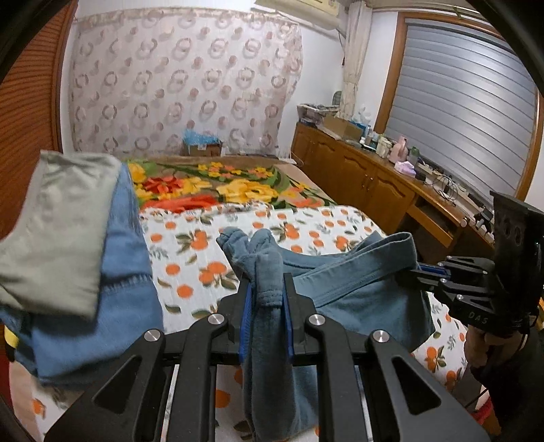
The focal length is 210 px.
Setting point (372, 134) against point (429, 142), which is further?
point (372, 134)

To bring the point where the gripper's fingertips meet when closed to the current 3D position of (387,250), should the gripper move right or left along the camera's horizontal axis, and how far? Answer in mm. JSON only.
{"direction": "right", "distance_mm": 100}

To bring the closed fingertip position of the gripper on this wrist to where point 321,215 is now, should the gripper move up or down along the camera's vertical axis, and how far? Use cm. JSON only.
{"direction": "up", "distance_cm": 6.5}

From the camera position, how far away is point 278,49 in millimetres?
1443

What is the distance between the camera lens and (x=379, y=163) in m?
1.293

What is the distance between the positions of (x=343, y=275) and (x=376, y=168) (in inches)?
56.58

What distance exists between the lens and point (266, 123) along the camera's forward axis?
1.893 metres

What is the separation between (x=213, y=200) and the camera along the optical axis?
0.889 meters

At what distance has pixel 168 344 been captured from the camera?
2.50 inches

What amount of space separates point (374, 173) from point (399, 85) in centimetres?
100.8

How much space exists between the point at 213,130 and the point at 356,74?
151.9 centimetres

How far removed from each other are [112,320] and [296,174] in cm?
137.8

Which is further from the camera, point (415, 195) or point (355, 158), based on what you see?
point (355, 158)

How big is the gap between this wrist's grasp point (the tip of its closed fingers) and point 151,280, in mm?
114

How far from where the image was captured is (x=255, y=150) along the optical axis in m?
2.019

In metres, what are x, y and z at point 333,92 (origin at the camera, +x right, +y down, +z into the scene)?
(0.735, -1.508, 1.879)

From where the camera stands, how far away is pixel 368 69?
4.702 ft

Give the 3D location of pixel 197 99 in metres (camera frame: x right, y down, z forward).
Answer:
(-0.613, -1.159, 1.539)

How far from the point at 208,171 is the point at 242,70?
3.839 feet

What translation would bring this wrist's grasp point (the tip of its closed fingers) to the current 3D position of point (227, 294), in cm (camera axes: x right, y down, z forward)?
(-4.8, 4.4, 11.6)

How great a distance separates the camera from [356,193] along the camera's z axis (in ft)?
4.918

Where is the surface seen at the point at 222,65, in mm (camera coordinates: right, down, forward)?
(-393, -1453, 1411)

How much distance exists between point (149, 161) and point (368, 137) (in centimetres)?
174.9

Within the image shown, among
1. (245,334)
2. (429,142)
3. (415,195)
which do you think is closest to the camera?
(245,334)

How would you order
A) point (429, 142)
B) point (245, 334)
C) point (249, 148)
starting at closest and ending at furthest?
point (245, 334) < point (429, 142) < point (249, 148)

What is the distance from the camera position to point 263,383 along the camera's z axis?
8.8 cm
